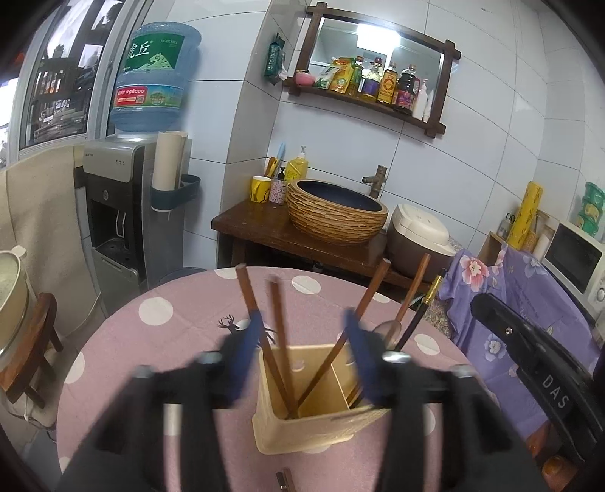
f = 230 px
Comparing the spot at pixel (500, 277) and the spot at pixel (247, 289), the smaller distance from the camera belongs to the spot at pixel (247, 289).
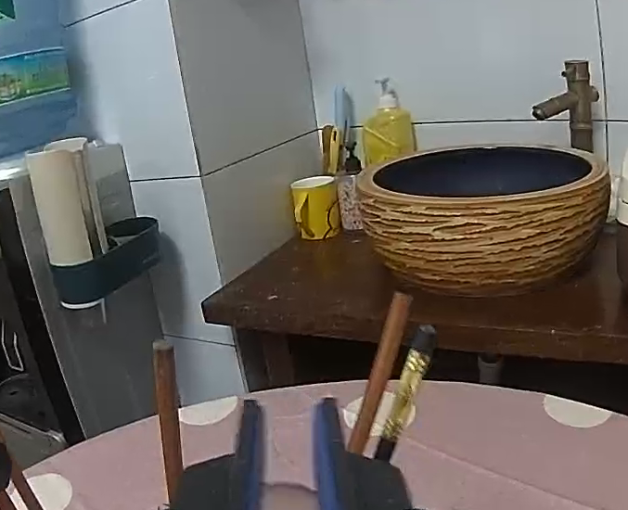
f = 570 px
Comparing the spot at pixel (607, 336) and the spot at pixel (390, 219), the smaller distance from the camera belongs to the spot at pixel (607, 336).
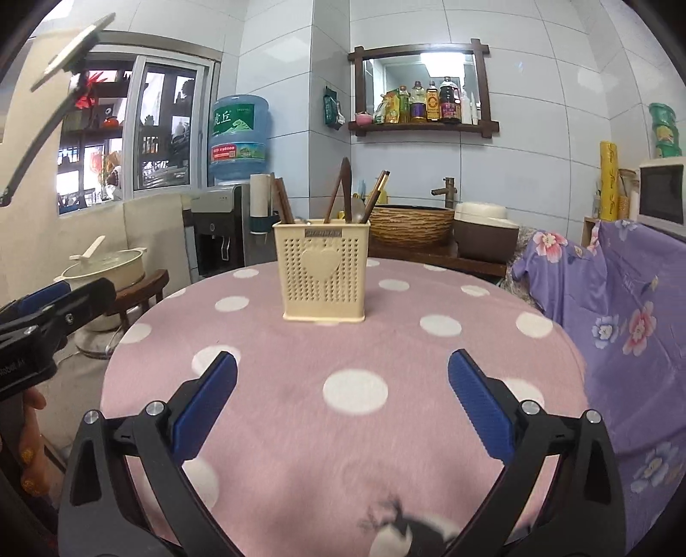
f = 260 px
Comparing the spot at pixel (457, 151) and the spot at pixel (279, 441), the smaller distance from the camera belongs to the spot at pixel (279, 441).
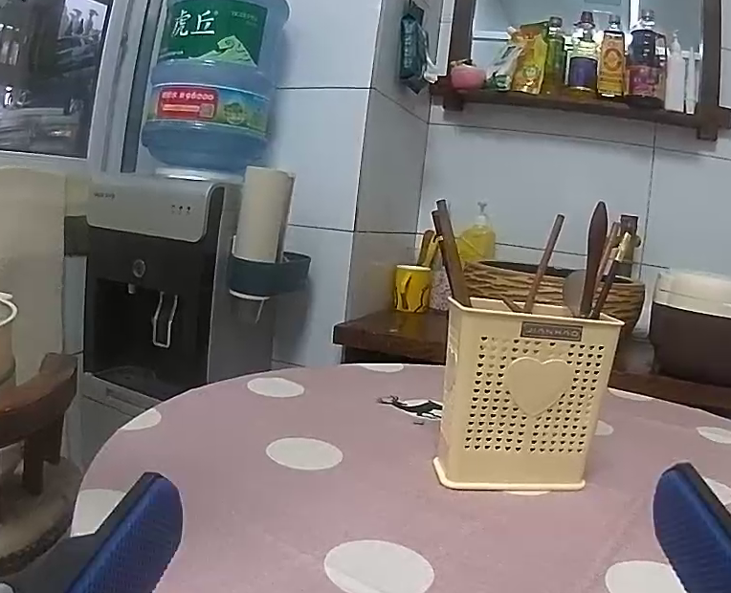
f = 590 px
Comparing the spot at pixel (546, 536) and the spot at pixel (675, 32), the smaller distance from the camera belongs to the spot at pixel (546, 536).
